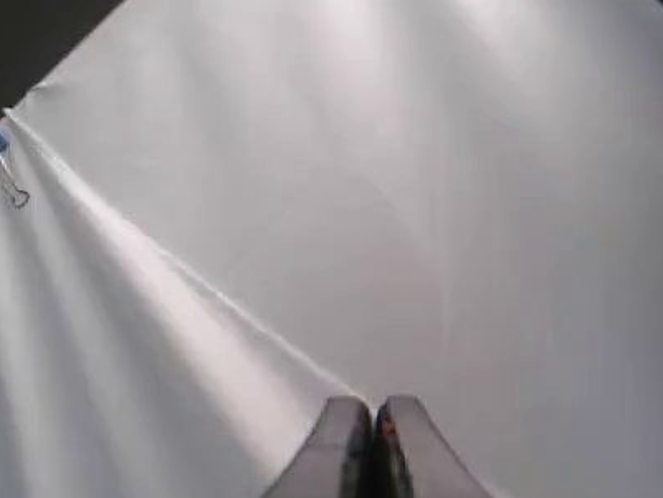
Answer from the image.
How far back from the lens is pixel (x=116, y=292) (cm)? Approximately 79.4 centimetres.
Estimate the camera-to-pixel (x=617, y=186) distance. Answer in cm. Somewhere near 72.3 centimetres.
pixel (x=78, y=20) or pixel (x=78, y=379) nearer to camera The closer one is pixel (x=78, y=379).
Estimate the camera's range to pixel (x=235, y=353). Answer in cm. 76.9 centimetres, roughly.
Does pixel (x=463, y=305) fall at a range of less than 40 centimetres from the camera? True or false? False.
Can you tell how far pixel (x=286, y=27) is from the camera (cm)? Somewhere near 78.7 centimetres.
